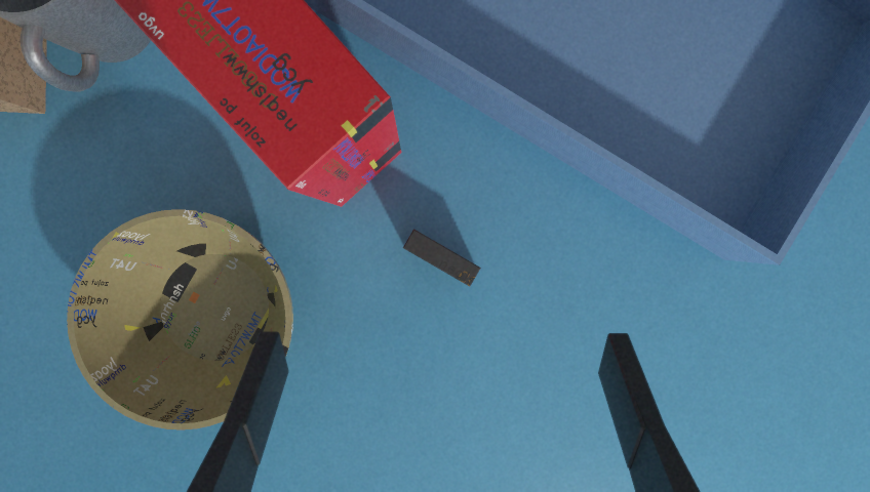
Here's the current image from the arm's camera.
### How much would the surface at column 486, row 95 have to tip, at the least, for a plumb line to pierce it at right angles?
90°.

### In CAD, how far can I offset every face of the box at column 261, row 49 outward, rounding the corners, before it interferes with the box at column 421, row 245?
47 millimetres.

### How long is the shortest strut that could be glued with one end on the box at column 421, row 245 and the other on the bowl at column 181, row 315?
76 millimetres.

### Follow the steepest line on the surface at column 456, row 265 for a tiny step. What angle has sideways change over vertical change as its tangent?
90°.

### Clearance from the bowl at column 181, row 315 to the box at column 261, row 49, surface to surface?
47 millimetres.

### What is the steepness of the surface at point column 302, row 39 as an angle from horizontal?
0°.

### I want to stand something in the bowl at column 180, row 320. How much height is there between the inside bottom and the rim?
54 millimetres.

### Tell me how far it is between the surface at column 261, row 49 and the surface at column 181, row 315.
226 millimetres.

